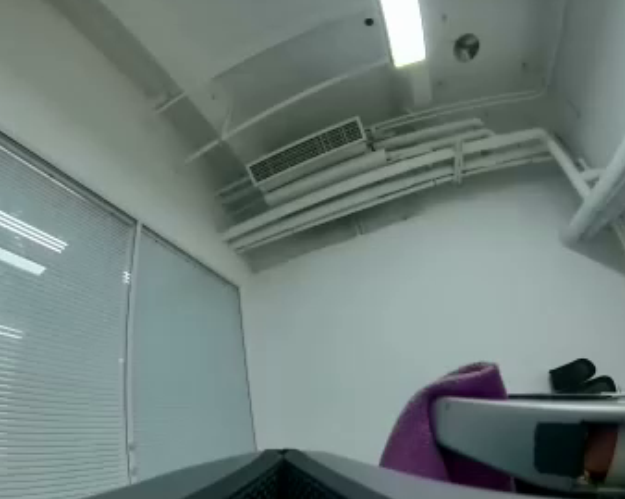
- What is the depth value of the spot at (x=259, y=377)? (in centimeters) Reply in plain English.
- The camera is separated from the spot at (x=259, y=377) by 199.3 centimeters.
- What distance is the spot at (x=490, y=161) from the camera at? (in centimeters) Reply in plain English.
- The distance between the lens and the spot at (x=490, y=161) is 205.1 centimeters.
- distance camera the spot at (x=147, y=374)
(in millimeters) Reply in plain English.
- Along the camera's viewing axis, the spot at (x=147, y=374) is 1087 millimeters out.
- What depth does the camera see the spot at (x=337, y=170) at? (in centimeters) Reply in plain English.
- The distance from the camera to the spot at (x=337, y=170) is 215.6 centimeters.
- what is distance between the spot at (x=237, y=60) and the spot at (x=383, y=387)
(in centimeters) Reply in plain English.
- The real-world distance between the spot at (x=237, y=60) and the spot at (x=383, y=387) is approximately 246.0 centimeters.
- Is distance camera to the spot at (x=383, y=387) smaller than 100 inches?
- yes
